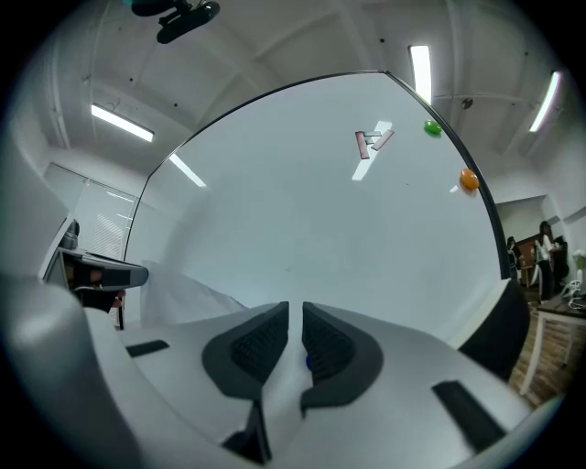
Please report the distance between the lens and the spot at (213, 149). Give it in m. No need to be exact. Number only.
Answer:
0.30
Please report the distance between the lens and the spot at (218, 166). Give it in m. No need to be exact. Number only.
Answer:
0.26
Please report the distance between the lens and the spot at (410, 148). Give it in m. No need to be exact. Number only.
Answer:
0.14
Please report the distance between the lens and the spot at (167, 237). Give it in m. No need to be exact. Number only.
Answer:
0.26
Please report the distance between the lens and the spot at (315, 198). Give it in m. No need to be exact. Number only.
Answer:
0.16
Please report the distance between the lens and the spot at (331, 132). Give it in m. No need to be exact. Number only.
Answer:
0.18
